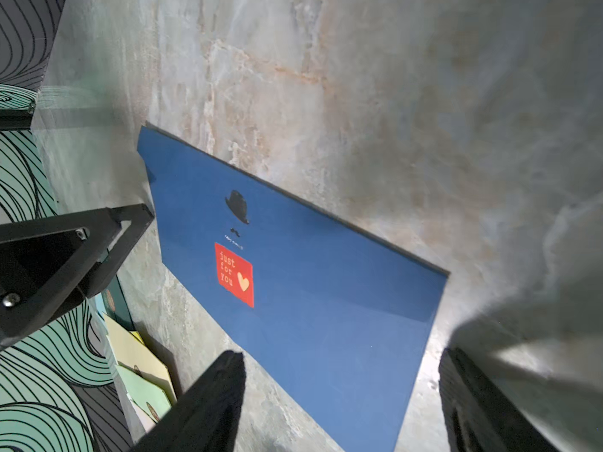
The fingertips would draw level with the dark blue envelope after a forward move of 0.03 m.
